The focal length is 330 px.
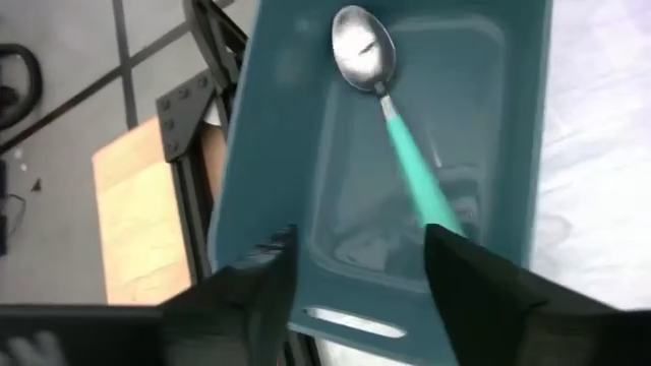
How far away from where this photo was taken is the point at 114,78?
170.1 centimetres

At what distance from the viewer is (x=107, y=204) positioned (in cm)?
31.5

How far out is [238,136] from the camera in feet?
0.56

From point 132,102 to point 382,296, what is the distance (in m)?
1.80

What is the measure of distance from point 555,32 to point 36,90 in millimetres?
2607

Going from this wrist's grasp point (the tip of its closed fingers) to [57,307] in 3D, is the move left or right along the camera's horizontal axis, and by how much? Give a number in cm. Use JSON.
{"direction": "left", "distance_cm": 4.1}

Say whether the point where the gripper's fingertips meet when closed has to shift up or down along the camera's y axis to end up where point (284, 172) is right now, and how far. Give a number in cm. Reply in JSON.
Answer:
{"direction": "up", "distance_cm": 2.7}

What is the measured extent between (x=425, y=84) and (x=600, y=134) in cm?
9.9

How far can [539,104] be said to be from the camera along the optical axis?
145 mm

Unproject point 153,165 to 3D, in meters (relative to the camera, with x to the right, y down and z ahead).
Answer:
(-0.160, -0.019, 0.299)

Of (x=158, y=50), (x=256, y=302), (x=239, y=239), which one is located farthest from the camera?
(x=158, y=50)

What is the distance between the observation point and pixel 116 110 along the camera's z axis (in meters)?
1.66

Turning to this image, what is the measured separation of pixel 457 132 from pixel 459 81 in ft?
0.11

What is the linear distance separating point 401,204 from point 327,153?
0.205 ft

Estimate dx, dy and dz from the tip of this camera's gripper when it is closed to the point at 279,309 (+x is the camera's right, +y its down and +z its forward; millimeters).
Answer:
(-22, 11, -30)

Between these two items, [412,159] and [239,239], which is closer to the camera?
[239,239]

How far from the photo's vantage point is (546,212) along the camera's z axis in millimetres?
178

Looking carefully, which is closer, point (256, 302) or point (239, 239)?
point (256, 302)

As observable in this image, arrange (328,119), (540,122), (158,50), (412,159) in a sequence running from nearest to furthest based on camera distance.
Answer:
(540,122)
(412,159)
(328,119)
(158,50)

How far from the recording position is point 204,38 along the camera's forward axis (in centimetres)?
24.4

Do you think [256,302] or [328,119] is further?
[328,119]

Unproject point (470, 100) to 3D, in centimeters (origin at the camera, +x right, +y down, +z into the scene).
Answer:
(8.8, -5.3, 20.3)

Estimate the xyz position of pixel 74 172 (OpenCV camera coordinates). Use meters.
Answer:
(-1.331, -0.071, 1.712)

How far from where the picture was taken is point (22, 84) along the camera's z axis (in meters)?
1.96

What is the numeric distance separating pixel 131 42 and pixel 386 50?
1.93 meters

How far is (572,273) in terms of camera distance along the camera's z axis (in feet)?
0.56

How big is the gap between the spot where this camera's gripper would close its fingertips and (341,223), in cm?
11.1
